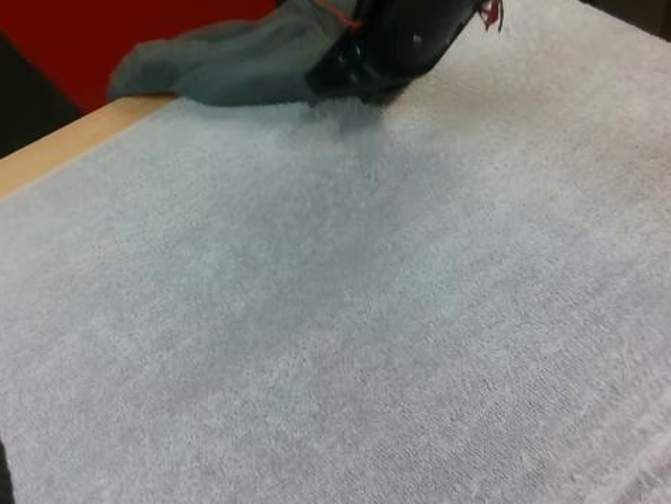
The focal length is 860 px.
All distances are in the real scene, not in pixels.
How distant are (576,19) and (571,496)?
1.382ft

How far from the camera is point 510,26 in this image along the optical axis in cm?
71.7

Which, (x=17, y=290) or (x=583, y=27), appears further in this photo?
(x=583, y=27)

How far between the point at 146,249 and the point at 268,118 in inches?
5.85

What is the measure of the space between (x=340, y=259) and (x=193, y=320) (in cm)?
10.3

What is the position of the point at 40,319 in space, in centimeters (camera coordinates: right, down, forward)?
(-18.8, 4.3, 54.7)

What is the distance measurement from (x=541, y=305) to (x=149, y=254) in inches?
10.12

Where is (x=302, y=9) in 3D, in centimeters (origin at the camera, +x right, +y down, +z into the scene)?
(-2.7, -20.0, 70.8)

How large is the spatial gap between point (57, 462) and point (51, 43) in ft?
1.946

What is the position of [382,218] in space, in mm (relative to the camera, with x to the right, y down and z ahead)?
(32, -23, 587)

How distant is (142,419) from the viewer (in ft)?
1.638

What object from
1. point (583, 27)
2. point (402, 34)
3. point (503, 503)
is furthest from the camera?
point (583, 27)

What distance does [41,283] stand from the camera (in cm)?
56.5

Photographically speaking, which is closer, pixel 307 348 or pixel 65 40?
pixel 307 348

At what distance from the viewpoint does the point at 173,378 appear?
0.515 meters

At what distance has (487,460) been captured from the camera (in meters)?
0.471

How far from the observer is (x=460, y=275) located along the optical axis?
0.553 metres

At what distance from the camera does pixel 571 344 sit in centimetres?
51.5

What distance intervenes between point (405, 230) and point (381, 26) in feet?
0.443

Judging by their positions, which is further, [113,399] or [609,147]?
[609,147]

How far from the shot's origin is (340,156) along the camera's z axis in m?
0.628

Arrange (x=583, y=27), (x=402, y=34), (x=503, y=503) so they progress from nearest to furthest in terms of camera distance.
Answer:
(x=503, y=503)
(x=402, y=34)
(x=583, y=27)

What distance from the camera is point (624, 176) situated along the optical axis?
60.0cm
